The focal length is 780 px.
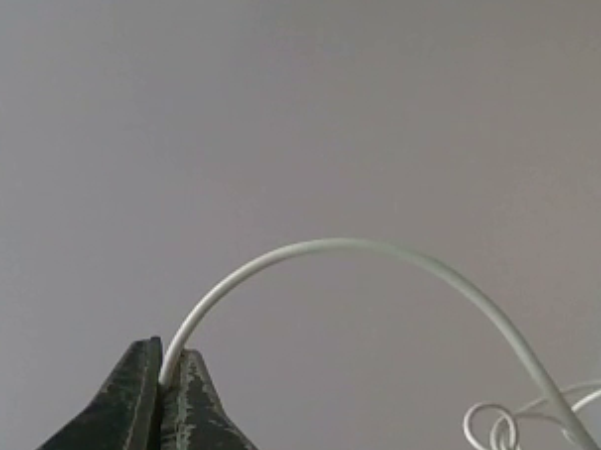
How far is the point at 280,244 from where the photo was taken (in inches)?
29.90

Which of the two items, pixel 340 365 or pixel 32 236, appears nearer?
pixel 32 236

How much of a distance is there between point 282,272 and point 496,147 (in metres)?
0.246

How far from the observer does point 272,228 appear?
2.485 feet

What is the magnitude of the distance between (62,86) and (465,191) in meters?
0.405

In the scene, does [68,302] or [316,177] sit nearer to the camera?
[68,302]

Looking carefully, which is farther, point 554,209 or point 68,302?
point 554,209

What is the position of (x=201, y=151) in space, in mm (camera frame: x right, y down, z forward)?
(-96, -70, 738)

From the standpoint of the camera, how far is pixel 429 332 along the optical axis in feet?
2.578

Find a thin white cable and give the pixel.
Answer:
(334, 246)

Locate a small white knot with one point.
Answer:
[594,445]

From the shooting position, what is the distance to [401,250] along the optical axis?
0.775 m

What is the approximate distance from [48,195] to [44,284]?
0.276ft

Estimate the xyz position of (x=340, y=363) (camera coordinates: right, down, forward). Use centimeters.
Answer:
(3.7, 13.7, 77.4)

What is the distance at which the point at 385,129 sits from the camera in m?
0.777

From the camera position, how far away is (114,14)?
71.8 cm

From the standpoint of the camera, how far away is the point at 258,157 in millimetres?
752

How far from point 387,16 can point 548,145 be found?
0.204m

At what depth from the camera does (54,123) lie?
0.707 metres
